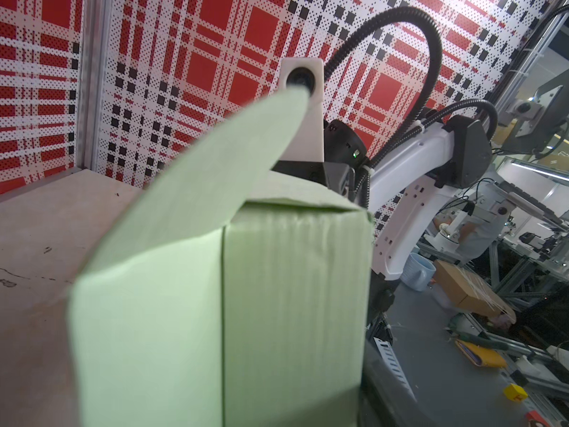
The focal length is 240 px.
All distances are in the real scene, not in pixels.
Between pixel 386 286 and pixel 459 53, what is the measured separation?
1.995 ft

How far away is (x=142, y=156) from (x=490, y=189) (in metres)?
1.161

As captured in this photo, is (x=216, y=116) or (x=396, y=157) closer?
(x=396, y=157)

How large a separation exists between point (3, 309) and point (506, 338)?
108.7 centimetres

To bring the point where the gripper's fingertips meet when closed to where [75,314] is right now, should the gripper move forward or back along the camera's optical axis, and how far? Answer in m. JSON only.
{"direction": "back", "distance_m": 0.058}

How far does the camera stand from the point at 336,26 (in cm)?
59.7

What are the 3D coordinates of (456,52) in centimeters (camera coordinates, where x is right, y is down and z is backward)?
(44.6, -39.4, -64.0)

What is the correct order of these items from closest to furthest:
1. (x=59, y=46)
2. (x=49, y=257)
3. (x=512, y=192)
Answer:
(x=49, y=257), (x=59, y=46), (x=512, y=192)

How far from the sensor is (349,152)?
0.888 ft

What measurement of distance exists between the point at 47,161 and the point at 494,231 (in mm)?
1465

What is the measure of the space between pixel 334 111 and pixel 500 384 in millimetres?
751

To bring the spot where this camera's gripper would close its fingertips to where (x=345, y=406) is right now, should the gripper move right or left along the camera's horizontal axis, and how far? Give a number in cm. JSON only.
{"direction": "right", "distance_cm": 2.1}

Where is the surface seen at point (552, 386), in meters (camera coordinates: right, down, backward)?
(0.679, 0.410, -0.640)

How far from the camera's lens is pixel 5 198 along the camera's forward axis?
44.9 cm

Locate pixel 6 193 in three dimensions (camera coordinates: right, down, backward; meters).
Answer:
(-0.565, -0.038, -0.468)

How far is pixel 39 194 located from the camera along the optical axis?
0.486 meters

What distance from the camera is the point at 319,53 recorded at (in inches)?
24.34

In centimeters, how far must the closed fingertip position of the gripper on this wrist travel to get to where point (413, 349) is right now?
61.1

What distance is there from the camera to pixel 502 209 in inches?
34.73

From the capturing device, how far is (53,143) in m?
0.568

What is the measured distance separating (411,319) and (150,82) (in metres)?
0.913

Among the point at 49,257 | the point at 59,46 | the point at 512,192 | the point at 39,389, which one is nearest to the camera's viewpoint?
the point at 39,389

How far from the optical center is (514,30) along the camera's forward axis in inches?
24.73

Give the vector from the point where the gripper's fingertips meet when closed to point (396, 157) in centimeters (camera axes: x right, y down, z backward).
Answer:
(16.5, -12.6, -25.8)

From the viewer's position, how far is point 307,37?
60.0 cm

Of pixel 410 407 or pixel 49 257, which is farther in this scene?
pixel 49 257

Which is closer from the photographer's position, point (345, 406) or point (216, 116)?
point (345, 406)
